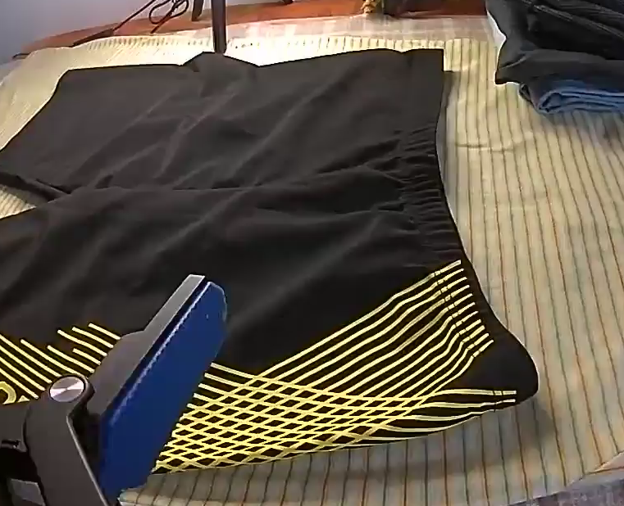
distance from pixel [366, 335] to the bed at [593, 476] (inches) = 6
the striped sheet at [576, 214] → pixel [340, 232] length (inches) = 8
pixel [21, 287] / pixel [613, 61] distance (inches) = 22
